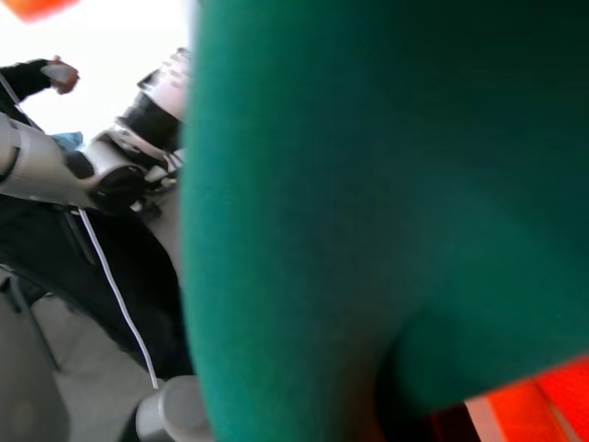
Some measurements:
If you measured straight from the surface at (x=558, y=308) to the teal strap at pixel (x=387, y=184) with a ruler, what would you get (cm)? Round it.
Measured in 3D, the distance from the surface at (x=558, y=308) to the teal strap at pixel (x=387, y=184) is 3 cm.
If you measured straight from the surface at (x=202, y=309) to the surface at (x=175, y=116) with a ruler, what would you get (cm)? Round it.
Measured in 3D, the distance from the surface at (x=202, y=309) to the surface at (x=175, y=116) is 34 cm.
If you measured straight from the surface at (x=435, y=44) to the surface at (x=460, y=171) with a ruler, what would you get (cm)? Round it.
Measured in 3D, the distance from the surface at (x=435, y=44) to the surface at (x=460, y=171) is 2 cm.
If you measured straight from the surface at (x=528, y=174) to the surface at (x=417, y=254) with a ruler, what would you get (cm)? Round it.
Measured in 3D, the distance from the surface at (x=528, y=174) to the surface at (x=417, y=254) is 2 cm.
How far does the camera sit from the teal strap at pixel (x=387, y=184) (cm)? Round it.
Along the camera's viewing axis, the teal strap at pixel (x=387, y=184) is 6 cm out.
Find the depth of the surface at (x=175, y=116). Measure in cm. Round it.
From the viewpoint of this photo, the surface at (x=175, y=116) is 37 cm away.
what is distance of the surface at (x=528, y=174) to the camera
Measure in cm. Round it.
The distance between the lens and the surface at (x=528, y=174) is 6 cm.
